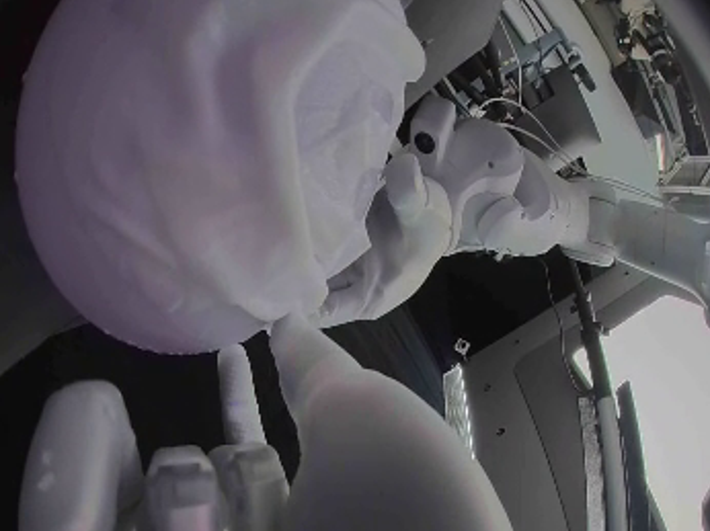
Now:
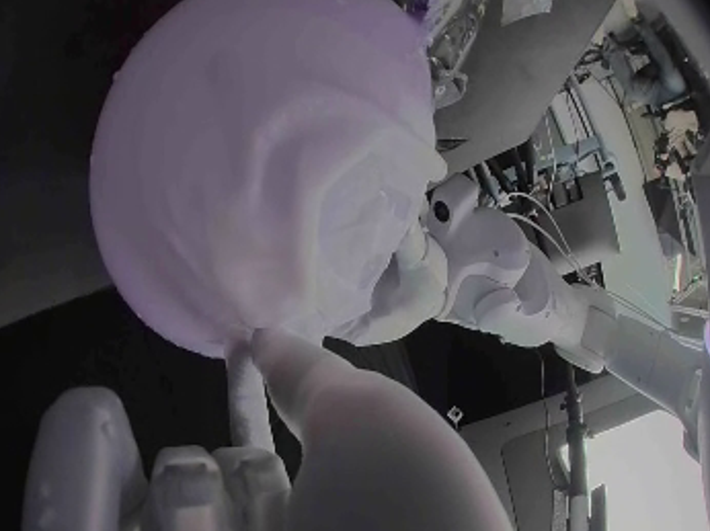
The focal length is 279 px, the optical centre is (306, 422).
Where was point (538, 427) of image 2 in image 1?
[551, 336]
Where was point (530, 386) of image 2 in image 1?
[536, 299]
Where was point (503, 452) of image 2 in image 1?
[517, 373]
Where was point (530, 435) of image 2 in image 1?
[543, 347]
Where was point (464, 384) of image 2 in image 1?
[467, 314]
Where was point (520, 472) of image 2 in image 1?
[538, 389]
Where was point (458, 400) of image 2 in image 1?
[464, 332]
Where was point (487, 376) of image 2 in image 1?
[489, 300]
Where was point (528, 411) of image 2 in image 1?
[536, 325]
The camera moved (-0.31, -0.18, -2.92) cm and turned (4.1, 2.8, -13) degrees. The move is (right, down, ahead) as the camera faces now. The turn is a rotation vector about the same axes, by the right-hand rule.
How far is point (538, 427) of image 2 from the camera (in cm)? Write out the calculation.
Match in image 1: (551, 336)
Lens distortion: too large to triangulate
Estimated depth: about 212.8 cm
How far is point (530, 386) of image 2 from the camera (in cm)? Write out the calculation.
Match in image 1: (536, 299)
Lens distortion: too large to triangulate
Estimated depth: about 232.5 cm
